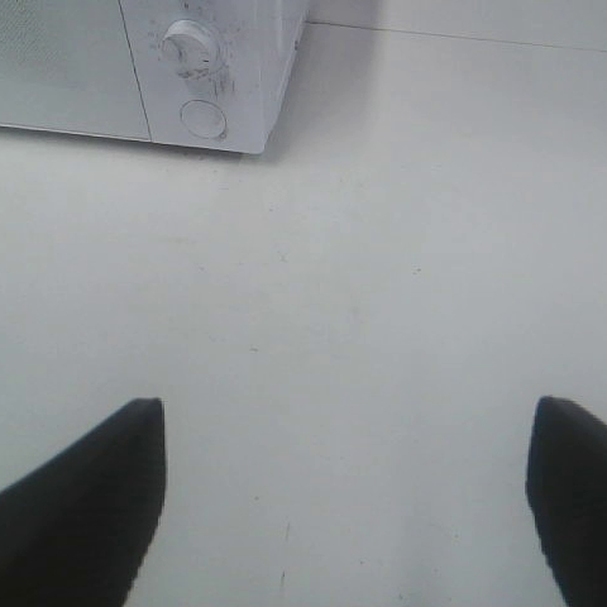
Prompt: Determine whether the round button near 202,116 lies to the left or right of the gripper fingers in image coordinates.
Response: left

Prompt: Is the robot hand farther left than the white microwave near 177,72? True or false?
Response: false

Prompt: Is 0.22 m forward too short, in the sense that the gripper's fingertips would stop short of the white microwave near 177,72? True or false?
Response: true

